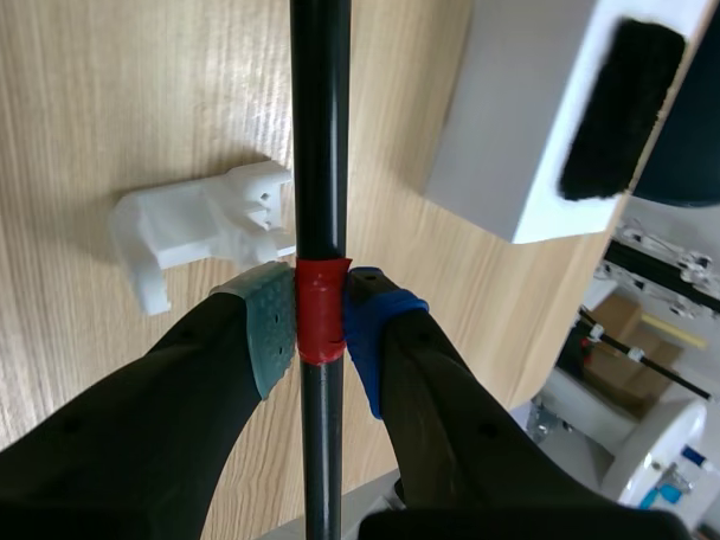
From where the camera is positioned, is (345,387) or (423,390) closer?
(423,390)

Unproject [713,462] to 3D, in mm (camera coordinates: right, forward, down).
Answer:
(1658, 2129, 904)

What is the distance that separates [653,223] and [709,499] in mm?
1327

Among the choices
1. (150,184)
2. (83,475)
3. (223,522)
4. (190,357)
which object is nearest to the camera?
(83,475)

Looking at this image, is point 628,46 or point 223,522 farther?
point 223,522

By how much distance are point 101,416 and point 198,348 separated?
19 mm

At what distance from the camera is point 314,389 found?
115 mm

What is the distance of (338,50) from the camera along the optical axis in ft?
0.284

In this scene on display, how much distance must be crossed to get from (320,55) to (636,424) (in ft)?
8.326

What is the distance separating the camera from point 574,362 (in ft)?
8.122

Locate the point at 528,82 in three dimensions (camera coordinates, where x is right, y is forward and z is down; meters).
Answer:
(0.090, 0.244, -0.100)

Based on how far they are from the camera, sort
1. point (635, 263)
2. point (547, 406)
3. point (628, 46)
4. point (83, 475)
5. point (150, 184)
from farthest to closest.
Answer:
point (547, 406) > point (635, 263) > point (628, 46) > point (150, 184) > point (83, 475)

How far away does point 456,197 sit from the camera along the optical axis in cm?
29.5

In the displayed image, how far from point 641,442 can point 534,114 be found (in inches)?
89.80

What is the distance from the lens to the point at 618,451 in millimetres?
2104

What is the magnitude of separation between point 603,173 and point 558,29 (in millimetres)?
91

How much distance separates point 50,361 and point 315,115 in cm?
20.5

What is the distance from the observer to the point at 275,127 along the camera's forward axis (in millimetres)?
231

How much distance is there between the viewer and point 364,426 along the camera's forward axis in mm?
412

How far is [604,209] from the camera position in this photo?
12.04 inches

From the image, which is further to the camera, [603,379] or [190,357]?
[603,379]

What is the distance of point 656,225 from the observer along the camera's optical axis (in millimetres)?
1831

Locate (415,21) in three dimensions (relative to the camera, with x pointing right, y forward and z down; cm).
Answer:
(3.0, 24.8, -13.4)
